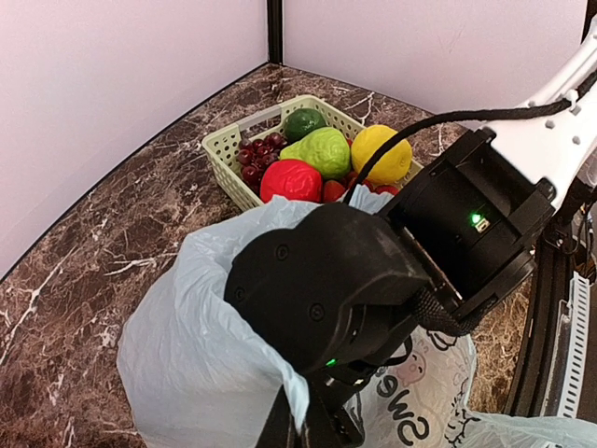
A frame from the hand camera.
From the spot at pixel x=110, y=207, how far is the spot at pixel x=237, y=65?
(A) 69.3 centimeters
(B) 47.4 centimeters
(B) 47.4 centimeters
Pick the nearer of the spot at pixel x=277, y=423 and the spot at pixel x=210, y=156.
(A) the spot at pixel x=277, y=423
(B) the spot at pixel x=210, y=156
(A) the spot at pixel x=277, y=423
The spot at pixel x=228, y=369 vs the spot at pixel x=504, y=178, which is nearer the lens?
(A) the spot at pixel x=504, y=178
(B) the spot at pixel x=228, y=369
(B) the spot at pixel x=228, y=369
